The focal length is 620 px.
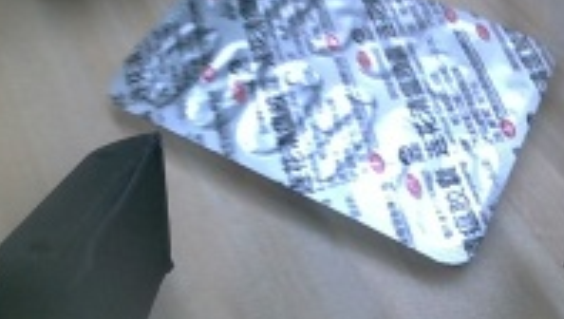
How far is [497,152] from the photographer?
0.427ft

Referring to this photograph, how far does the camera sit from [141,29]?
15.6 cm

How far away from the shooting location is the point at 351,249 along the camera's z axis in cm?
12.6

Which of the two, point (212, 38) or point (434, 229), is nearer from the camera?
point (434, 229)

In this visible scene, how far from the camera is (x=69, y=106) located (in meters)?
0.15

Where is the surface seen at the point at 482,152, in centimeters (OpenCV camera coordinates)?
(4.3, -0.2, 13.0)

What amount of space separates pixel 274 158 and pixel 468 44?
53 millimetres

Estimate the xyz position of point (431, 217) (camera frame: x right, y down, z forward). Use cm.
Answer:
(3.0, 1.2, 12.3)

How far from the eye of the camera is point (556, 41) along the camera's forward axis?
145 millimetres

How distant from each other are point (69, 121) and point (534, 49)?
10.9cm

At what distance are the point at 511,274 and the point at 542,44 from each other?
0.194ft

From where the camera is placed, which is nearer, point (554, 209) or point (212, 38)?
point (554, 209)

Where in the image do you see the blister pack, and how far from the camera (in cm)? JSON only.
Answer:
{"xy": [331, 115], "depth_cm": 13.7}

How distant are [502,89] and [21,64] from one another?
0.12 meters

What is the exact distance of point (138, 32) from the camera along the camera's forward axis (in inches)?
6.13

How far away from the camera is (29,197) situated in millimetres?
137

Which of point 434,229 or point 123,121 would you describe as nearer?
point 434,229

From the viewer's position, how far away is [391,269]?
4.85 inches
